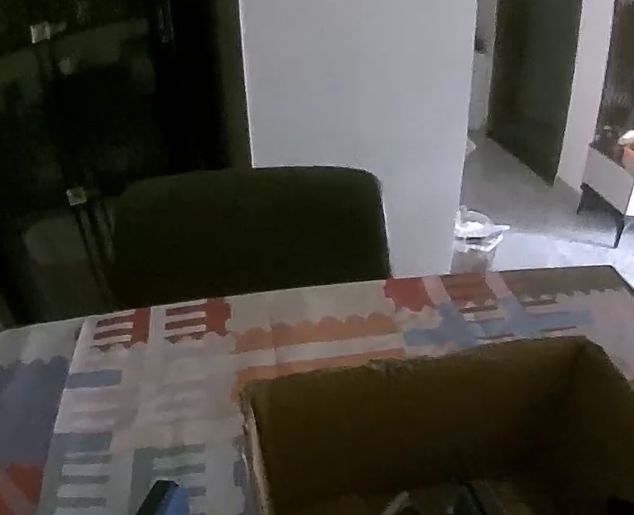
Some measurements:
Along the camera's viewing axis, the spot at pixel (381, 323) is 56.3 cm out.
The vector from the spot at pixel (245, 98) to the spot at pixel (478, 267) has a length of 101.3 cm.
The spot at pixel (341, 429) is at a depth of 30.7 cm.
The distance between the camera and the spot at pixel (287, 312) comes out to 58.4 cm.
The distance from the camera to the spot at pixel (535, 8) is 269.5 cm.
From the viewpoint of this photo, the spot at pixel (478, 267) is 175.5 cm away.
